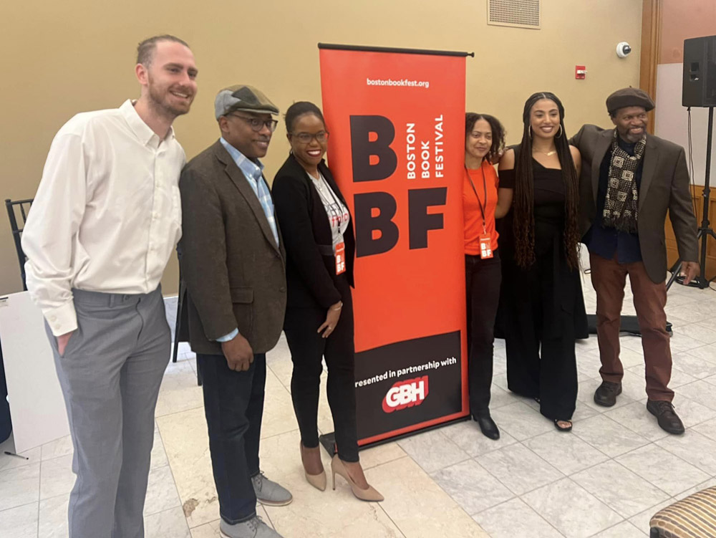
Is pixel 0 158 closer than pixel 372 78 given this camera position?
No

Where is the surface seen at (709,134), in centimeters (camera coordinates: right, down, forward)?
(301, -115, 470)

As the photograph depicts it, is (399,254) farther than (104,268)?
Yes

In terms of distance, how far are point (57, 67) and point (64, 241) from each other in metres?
2.71

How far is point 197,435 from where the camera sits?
112 inches

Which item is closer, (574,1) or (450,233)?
(450,233)

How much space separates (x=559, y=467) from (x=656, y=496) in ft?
1.24

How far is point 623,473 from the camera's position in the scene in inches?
93.0

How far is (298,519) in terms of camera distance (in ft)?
7.04

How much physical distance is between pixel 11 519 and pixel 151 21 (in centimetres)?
306

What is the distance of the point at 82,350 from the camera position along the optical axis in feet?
4.91

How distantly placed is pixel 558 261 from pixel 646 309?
57 cm

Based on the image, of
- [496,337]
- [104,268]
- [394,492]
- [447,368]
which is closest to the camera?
[104,268]

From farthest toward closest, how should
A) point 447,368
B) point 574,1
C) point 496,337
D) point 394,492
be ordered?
point 574,1 > point 496,337 > point 447,368 > point 394,492

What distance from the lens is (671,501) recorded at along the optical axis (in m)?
2.16

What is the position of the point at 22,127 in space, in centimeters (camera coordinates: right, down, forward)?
(-214, -90, 350)

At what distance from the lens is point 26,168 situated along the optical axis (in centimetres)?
355

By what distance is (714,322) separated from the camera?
162 inches

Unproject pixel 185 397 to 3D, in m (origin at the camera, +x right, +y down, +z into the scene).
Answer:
(-1.03, 0.77, 3.28)

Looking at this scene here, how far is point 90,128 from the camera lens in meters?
1.45

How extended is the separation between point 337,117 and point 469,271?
3.18ft

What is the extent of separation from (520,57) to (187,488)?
4.66 meters

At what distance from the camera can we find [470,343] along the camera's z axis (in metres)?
2.77
